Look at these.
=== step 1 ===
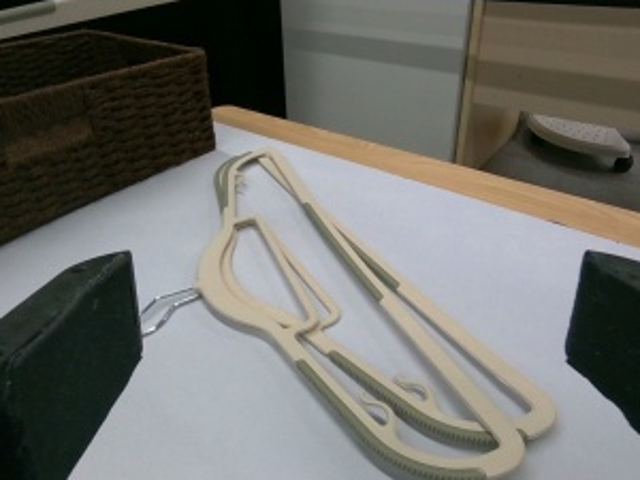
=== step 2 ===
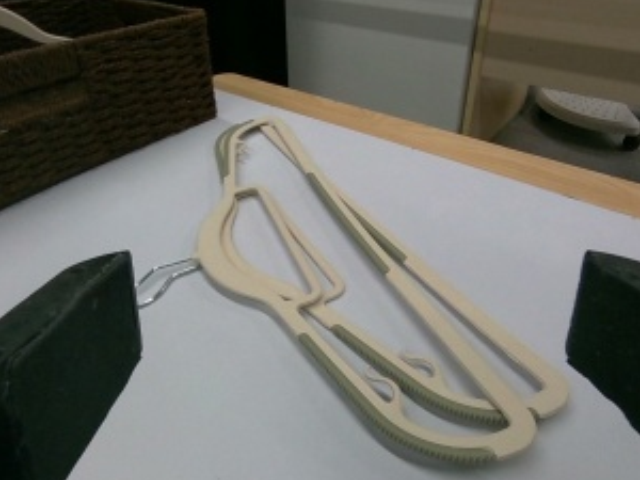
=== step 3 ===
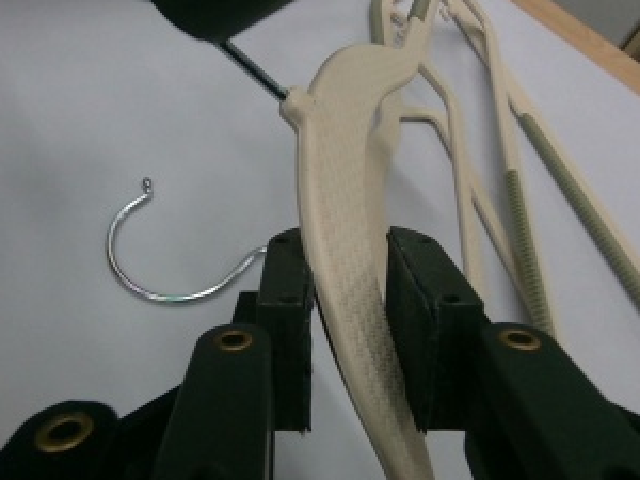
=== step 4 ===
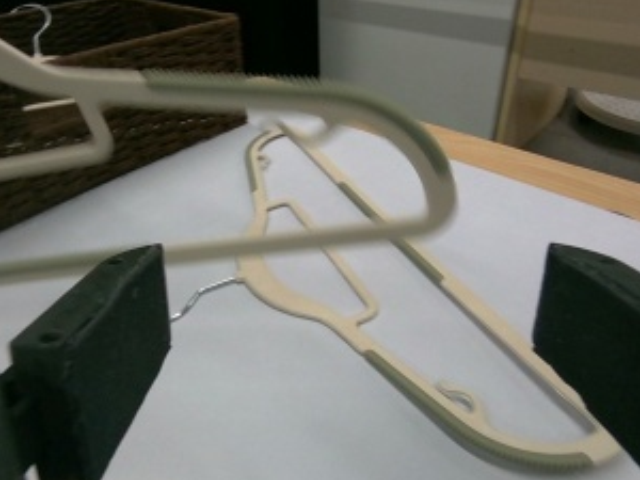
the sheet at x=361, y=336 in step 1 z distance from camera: 0.314 metres
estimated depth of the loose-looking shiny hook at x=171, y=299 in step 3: 0.146 metres
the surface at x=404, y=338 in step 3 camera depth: 0.084 metres
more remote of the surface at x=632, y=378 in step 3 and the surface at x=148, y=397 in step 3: the surface at x=632, y=378 in step 3
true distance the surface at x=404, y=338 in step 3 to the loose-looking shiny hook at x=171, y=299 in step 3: 0.088 metres
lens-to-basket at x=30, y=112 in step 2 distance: 0.396 metres
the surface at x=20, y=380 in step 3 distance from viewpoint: 0.124 metres
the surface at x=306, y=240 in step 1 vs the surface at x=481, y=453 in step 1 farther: the surface at x=306, y=240 in step 1
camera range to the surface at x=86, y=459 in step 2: 0.229 metres
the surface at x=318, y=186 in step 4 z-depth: 0.426 metres
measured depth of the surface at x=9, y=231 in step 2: 0.386 metres
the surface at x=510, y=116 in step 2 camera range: 1.859 metres
